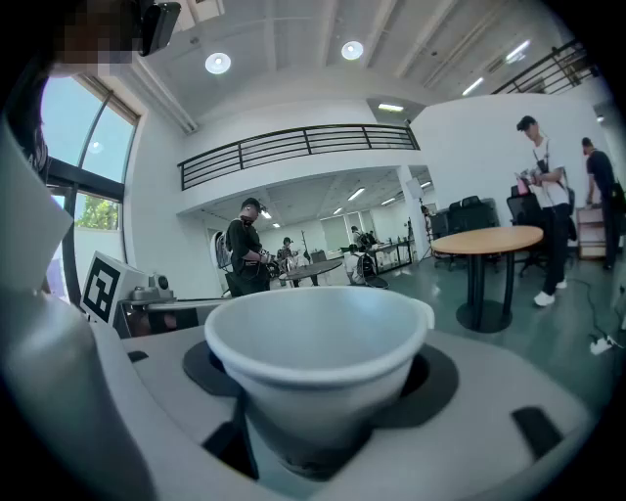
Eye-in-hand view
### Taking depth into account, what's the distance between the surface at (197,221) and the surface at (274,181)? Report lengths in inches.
102.8in

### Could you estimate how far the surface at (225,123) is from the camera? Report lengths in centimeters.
282.5cm

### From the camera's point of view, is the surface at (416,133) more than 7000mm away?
nope

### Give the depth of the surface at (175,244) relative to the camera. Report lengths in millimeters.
2632mm

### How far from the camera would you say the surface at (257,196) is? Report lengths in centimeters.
385.1cm

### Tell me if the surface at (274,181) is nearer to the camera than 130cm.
nope

